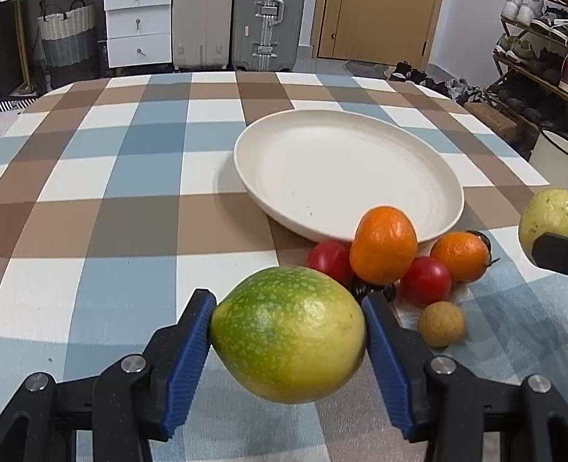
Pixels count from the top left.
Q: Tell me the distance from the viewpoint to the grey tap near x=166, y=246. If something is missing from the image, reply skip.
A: skip
Q: Identify the one closer to the camera: point x=318, y=117 or point x=284, y=182.
A: Point x=284, y=182
Q: Give the depth of point x=40, y=367 relative to the camera.
A: Approximately 6.8 in
Q: Point to a green fruit, then give the depth in inches. If something is missing from the image, reply skip.
A: x=287, y=334, 3.7 in
Q: Give the depth of the white plate near x=348, y=172 relative to the camera. If something is missing from the image, reply skip.
A: Approximately 14.5 in
